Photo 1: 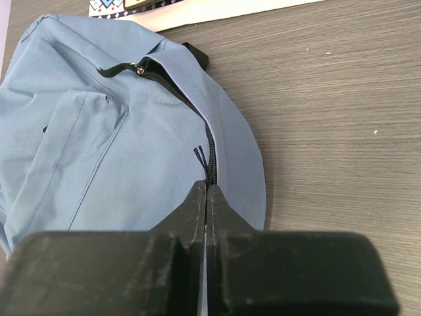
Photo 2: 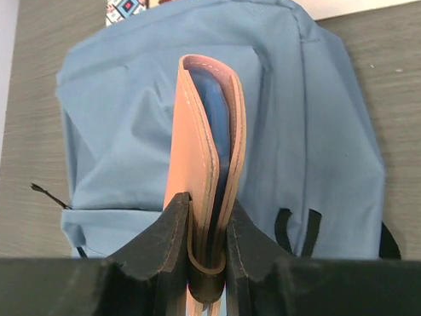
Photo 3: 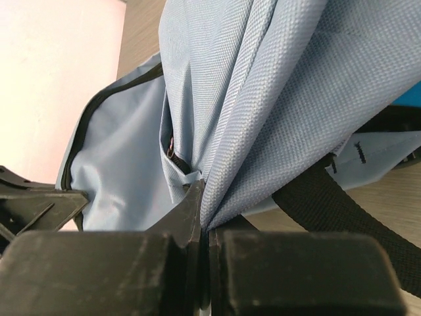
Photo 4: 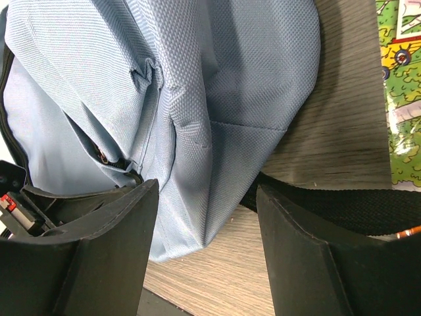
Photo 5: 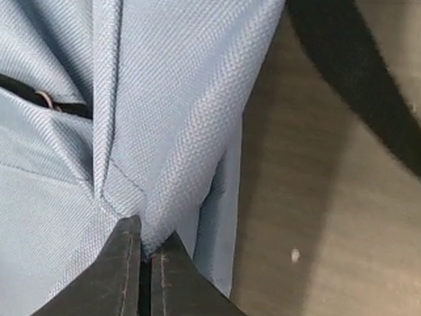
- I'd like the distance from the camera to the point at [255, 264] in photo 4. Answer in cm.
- 19.1 centimeters
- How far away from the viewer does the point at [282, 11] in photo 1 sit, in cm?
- 28.1 centimeters
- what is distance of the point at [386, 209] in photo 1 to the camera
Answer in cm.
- 22.1 centimeters
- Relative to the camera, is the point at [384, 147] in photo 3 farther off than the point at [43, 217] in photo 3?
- no
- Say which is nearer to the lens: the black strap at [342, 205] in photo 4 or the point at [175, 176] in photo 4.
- the black strap at [342, 205] in photo 4
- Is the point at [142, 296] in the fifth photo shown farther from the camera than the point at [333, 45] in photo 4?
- no
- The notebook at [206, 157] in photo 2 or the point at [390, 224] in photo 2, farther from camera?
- the point at [390, 224] in photo 2
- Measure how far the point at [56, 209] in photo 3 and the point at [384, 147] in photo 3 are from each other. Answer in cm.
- 31.6 centimeters
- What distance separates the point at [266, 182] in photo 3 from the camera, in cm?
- 8.8 centimeters
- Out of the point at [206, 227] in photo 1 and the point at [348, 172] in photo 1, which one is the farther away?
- the point at [348, 172] in photo 1
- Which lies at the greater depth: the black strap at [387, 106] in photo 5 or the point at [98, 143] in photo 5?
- the black strap at [387, 106] in photo 5
